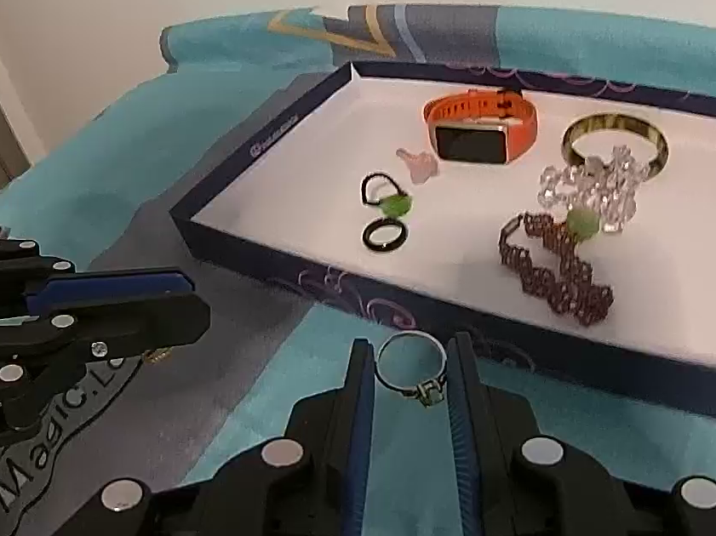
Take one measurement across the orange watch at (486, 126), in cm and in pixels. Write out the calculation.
Actual size ≈ 6.2 cm
Edges: (427, 126), (536, 126)
Apparent size = 536 − 427 = 109 px
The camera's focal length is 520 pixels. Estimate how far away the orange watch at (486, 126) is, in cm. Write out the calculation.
Distance from the camera = focal length × actual size ÷ apparent size = 520 × 6.2 ÷ 109 = 29.6 cm
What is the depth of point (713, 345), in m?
0.178
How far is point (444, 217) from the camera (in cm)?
26.6
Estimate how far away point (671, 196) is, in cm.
24.6
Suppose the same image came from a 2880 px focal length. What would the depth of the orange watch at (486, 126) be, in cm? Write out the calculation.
Distance from the camera = focal length × actual size ÷ apparent size = 2880 × 6.2 ÷ 109 = 163.8 cm
